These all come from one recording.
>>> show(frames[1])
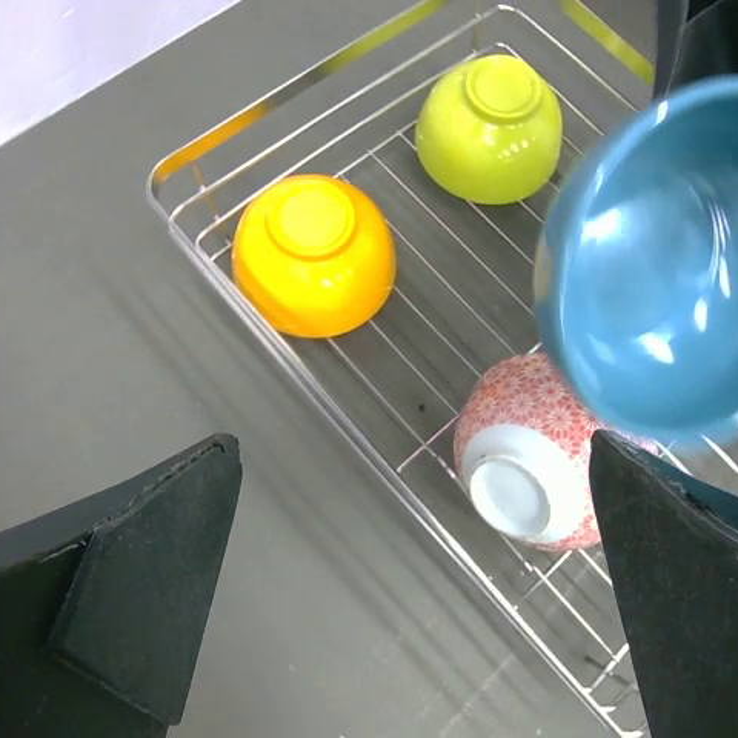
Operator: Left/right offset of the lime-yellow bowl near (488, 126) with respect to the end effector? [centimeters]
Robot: 5.1 cm to the right.
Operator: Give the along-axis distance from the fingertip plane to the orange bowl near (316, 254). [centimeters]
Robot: ~20.0 cm.
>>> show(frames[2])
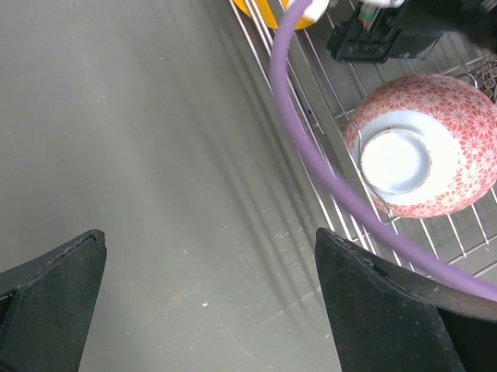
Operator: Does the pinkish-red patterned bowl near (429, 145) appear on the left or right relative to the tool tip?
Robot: Right.
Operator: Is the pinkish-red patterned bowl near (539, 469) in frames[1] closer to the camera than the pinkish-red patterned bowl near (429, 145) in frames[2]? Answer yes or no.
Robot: No.
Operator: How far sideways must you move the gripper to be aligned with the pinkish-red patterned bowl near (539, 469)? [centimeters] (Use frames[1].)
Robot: 6.3 cm to the right.
